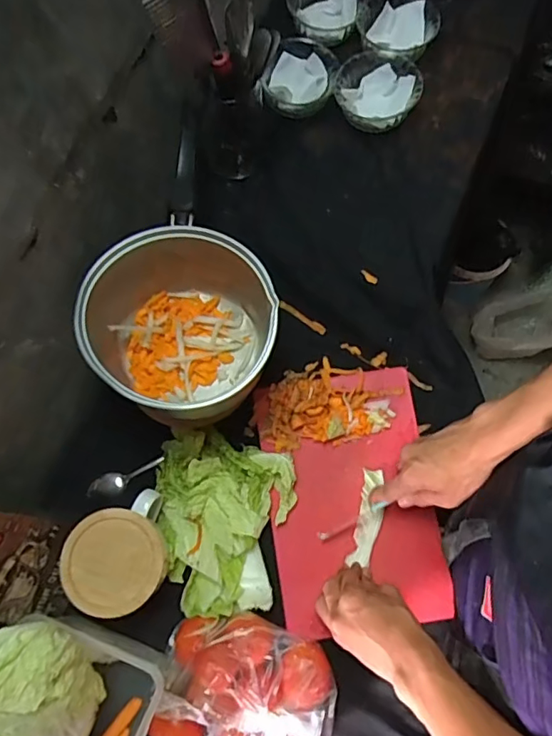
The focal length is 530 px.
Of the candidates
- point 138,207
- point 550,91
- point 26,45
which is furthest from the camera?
point 550,91

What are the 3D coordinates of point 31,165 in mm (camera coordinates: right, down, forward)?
(-197, -163, 425)

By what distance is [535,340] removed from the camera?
49.04 inches

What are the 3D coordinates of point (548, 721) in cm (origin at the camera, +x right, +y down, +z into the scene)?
(16.9, 21.9, 32.8)

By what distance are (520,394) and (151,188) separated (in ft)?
1.511

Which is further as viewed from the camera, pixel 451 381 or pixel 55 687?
pixel 451 381

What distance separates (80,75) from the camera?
0.444 m

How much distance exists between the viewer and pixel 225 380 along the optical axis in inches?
23.95

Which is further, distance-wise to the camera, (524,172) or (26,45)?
(524,172)

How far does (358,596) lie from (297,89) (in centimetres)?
64.5

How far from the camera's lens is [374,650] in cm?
48.0

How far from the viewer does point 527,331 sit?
1.363m

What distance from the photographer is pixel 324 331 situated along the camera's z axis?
2.240 ft

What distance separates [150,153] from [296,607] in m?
0.525

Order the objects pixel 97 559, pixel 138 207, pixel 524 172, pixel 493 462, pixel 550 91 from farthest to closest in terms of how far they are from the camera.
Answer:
pixel 524 172 > pixel 550 91 > pixel 138 207 > pixel 97 559 > pixel 493 462

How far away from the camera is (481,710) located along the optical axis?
0.385 m

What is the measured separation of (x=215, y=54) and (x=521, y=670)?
23.23 inches

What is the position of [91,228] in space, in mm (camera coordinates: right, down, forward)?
(-188, -142, 540)

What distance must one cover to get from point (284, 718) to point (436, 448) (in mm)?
283

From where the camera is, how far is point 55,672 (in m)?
0.412

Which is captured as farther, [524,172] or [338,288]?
[524,172]

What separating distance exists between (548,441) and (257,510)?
0.990 ft

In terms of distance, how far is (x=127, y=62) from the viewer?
498 mm
